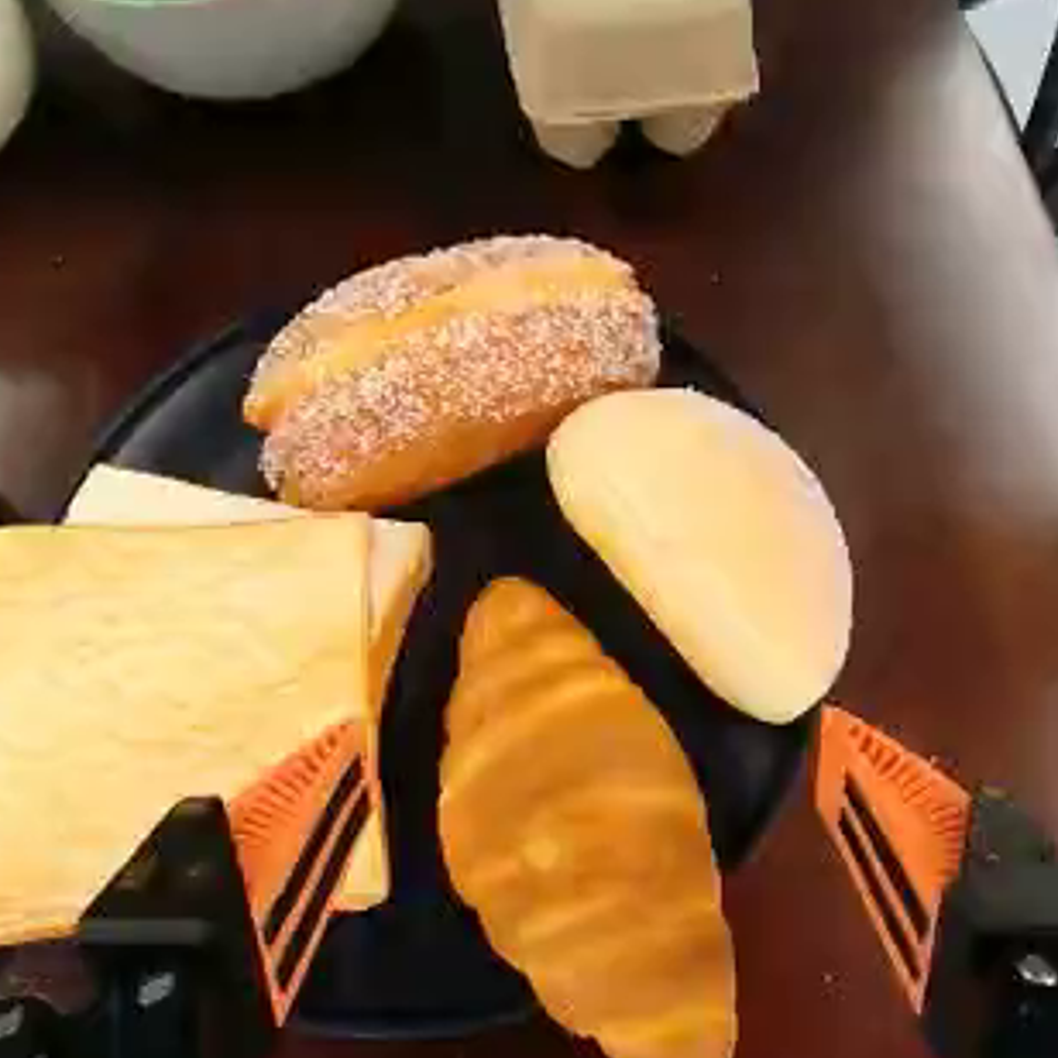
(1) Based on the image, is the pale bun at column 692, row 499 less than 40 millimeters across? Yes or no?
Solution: No.
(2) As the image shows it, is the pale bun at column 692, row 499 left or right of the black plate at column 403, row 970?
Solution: right
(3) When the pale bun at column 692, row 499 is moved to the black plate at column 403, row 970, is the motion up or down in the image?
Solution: down
